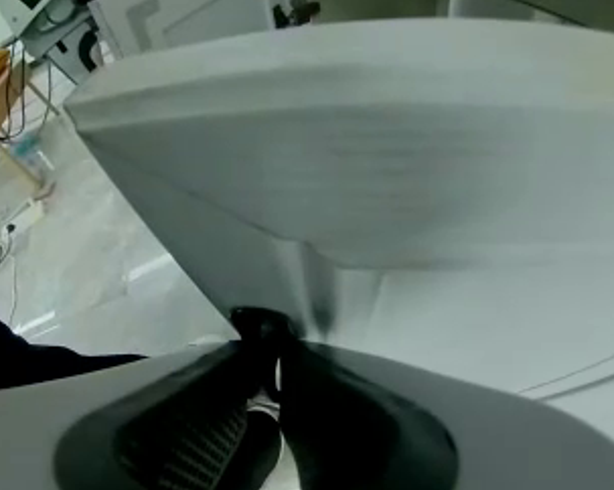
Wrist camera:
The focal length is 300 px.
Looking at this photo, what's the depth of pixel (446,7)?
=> Roughly 54.3 cm
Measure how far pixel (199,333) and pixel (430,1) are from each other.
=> Roughly 91.8 cm
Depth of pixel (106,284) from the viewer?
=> Roughly 78.3 cm
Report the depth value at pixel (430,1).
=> Roughly 51.8 cm
